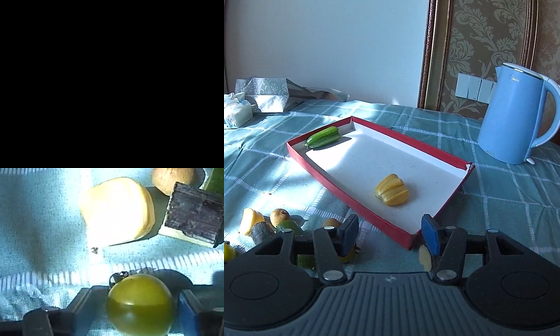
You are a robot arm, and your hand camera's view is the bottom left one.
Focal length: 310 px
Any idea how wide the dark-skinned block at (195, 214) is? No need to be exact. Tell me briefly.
About 3 cm.
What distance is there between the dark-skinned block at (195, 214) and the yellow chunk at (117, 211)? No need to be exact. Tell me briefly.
Somewhere around 5 cm.
